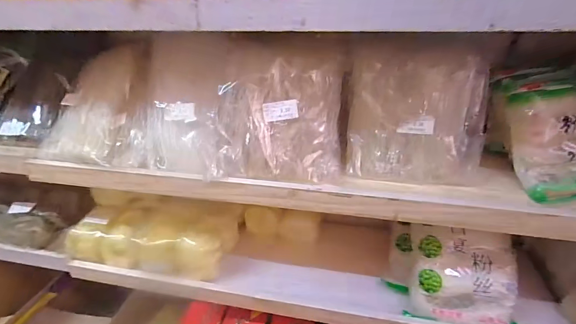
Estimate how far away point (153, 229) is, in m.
0.735
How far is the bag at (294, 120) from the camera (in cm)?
54.6
